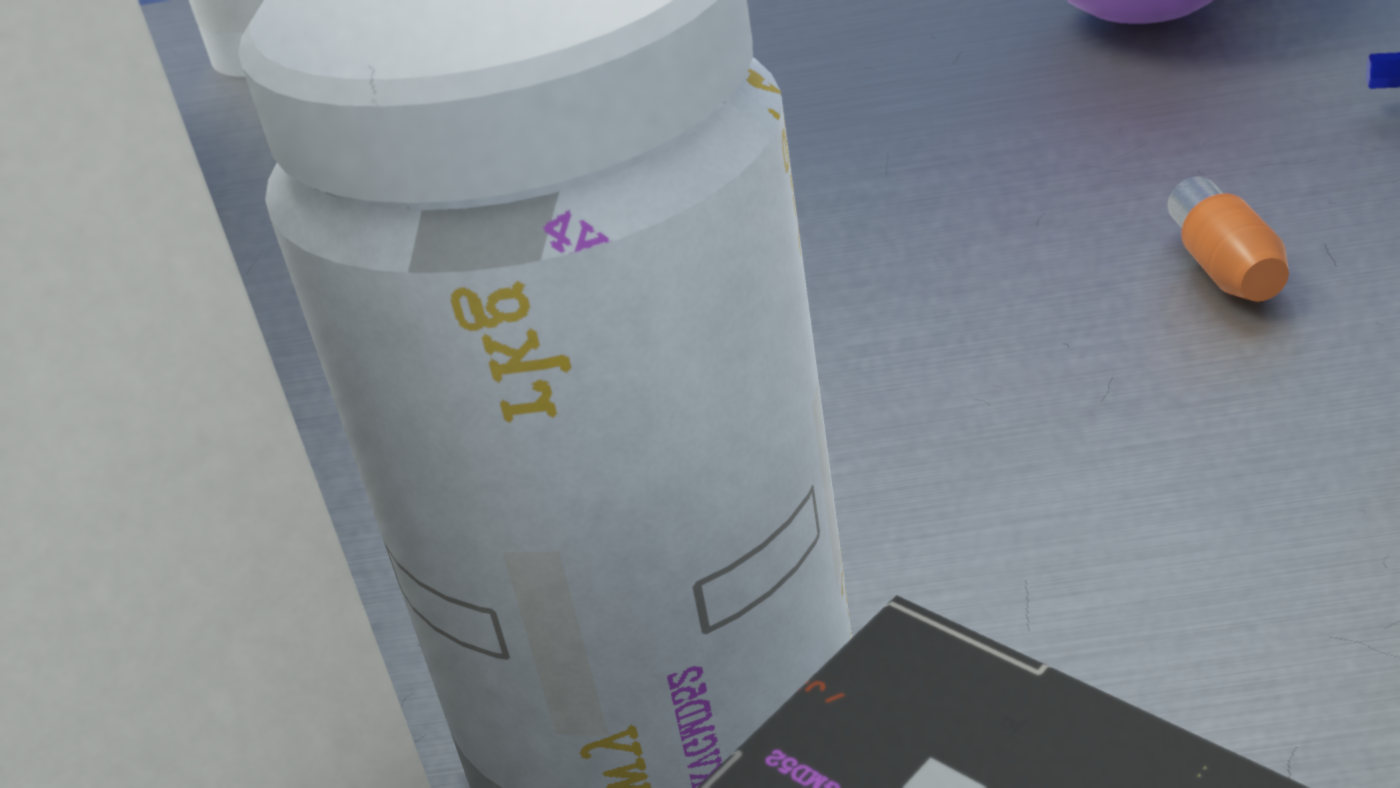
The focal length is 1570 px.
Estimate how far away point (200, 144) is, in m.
0.467
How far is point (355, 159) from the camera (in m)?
0.162
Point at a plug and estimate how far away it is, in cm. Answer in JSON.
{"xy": [1229, 240], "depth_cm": 31.4}
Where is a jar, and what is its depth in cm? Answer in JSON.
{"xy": [566, 363], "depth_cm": 17.1}
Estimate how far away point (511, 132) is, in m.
0.157
